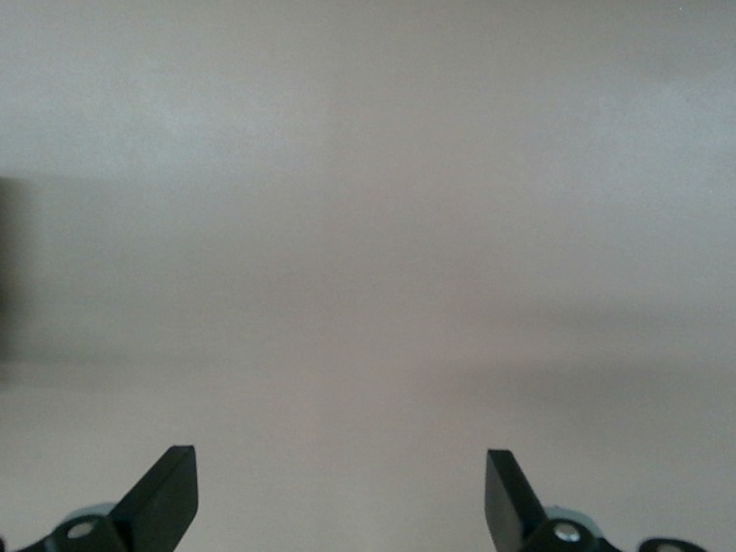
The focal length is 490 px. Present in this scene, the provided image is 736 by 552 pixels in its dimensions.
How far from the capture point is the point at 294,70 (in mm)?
525

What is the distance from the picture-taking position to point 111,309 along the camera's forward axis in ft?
1.890

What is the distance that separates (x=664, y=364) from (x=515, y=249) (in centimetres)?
22.6

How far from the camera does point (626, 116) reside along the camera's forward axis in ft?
1.705

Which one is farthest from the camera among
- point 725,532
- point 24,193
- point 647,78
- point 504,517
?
point 725,532

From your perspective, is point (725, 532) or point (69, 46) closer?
point (69, 46)

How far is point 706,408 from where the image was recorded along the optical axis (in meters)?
0.570

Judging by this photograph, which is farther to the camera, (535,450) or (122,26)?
(535,450)

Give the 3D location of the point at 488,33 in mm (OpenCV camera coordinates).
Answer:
(126, -253, 511)

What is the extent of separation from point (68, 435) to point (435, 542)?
475 millimetres

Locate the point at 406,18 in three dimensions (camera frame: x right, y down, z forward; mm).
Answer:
(40, -268, 512)

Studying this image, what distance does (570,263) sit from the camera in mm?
548

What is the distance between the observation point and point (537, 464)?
590 mm

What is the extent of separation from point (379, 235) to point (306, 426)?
0.806 ft

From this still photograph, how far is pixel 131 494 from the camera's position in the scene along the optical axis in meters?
0.123

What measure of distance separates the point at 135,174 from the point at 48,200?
10.5cm

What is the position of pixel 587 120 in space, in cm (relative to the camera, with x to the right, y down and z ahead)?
(23.6, -16.7, 52.2)

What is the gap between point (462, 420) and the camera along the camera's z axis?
0.583m

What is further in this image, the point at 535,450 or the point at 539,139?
the point at 535,450

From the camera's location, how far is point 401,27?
0.513m

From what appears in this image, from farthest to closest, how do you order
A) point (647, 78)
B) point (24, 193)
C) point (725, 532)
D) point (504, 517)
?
point (725, 532) → point (24, 193) → point (647, 78) → point (504, 517)

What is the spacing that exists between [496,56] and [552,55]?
0.193 ft

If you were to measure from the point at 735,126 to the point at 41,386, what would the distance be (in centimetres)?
84.5
